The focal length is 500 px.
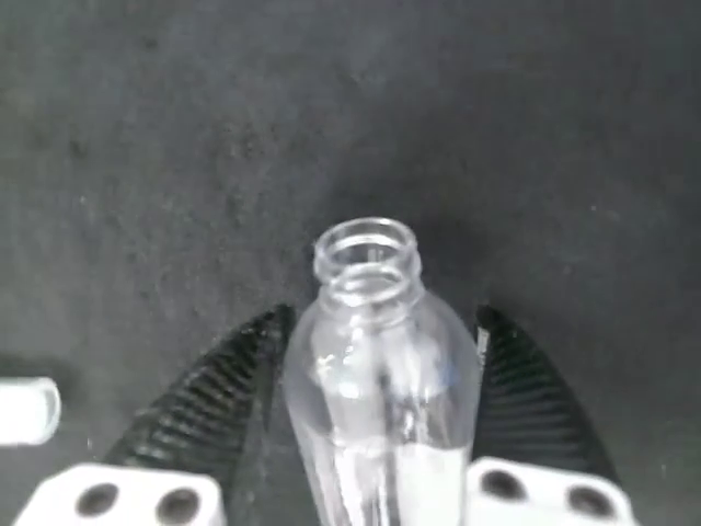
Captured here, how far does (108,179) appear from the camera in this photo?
0.115 m

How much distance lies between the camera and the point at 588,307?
12.7cm

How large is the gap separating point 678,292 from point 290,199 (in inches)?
3.86

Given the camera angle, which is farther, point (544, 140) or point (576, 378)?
point (576, 378)

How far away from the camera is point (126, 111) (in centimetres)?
10.6

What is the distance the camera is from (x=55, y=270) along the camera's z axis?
0.421 ft

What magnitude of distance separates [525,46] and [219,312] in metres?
0.096

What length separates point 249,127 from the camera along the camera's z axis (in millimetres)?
108

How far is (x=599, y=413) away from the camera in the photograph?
0.144 meters

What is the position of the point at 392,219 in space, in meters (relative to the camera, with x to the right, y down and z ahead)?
(0.011, -0.009, 0.118)

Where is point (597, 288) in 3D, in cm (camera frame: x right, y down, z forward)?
(6.3, 0.8, 12.4)

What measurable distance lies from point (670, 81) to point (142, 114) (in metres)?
0.109

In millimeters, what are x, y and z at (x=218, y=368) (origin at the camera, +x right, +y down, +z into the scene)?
(-27, 24, 106)

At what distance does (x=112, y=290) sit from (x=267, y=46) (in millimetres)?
76

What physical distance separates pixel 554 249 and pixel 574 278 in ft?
0.033

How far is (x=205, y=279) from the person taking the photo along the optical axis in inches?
5.07

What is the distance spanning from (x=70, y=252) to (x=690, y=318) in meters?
0.158

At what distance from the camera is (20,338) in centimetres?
14.1

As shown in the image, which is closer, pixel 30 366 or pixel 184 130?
pixel 184 130

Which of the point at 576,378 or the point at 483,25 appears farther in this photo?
the point at 576,378

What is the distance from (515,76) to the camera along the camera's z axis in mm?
102
